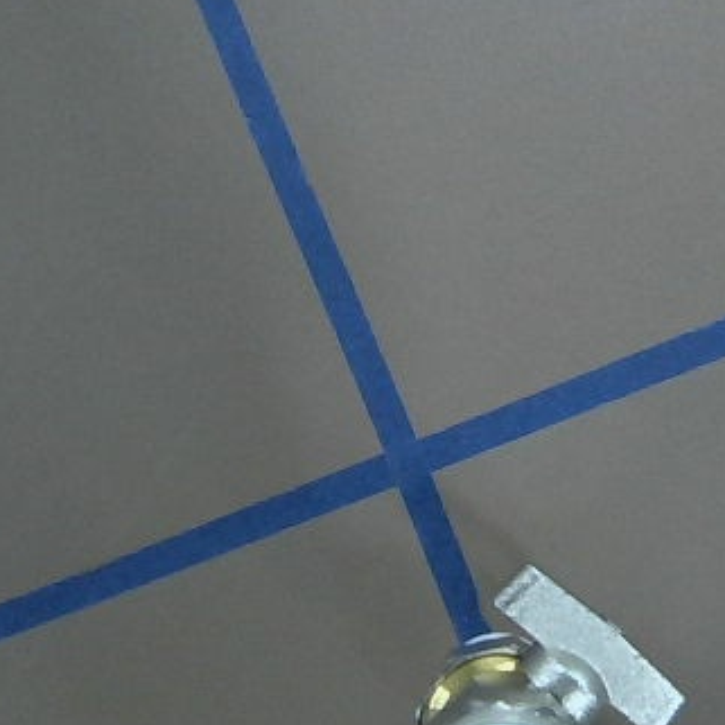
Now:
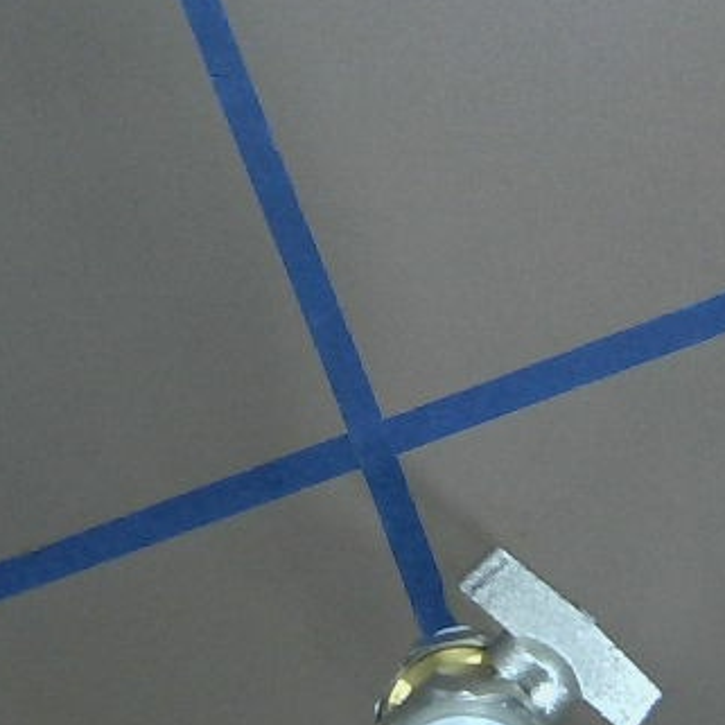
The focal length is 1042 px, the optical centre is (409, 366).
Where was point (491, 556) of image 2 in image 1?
[522, 573]
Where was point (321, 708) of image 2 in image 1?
[366, 711]
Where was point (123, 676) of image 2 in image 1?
[180, 685]
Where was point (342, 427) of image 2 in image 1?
[378, 448]
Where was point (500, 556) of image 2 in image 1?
[531, 573]
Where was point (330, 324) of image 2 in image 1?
[365, 350]
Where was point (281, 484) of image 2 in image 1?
[322, 503]
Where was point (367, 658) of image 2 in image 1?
[408, 664]
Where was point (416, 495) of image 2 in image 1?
[451, 511]
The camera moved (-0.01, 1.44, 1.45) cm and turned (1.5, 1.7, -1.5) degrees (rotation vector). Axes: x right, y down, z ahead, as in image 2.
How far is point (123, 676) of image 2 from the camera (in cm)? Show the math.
Match in image 1: (180, 685)
Lens distortion: small
Without the rotation = (180, 685) rotated by (-1.5, -1.7, 1.5) degrees = (137, 711)
Parallax in y = 711 − 676 = 35 px
Pixels from centre = 711 − 366 = 345 px
Depth = (focal length × move down − pixels from centre × move ahead) ÷ parallax = (1042 × 1.44 − 345 × 1.45) ÷ 35 = (1500.48 − 500.25) ÷ 35 = 1000.23 ÷ 35 = 28.6 cm
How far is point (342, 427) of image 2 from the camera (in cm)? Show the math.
Match in image 1: (378, 448)
Lens distortion: small
Without the rotation = (378, 448) rotated by (-1.5, -1.7, 1.5) degrees = (344, 474)
Parallax in y = 474 − 427 = 47 px
Pixels from centre = 474 − 366 = 108 px
Depth = (focal length × move down − pixels from centre × move ahead) ÷ parallax = (1042 × 1.44 − 108 × 1.45) ÷ 47 = (1500.48 − 156.6) ÷ 47 = 1343.88 ÷ 47 = 28.6 cm
